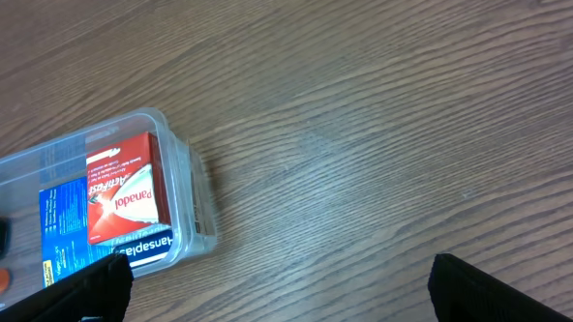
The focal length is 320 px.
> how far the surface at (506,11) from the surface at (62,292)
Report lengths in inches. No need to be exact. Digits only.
17
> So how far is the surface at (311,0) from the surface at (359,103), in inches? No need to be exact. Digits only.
6
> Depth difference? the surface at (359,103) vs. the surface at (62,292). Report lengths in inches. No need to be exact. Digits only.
10
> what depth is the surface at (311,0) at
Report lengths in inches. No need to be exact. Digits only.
15
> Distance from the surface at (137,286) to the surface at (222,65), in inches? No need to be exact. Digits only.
10
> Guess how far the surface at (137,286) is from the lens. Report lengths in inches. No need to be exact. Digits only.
13
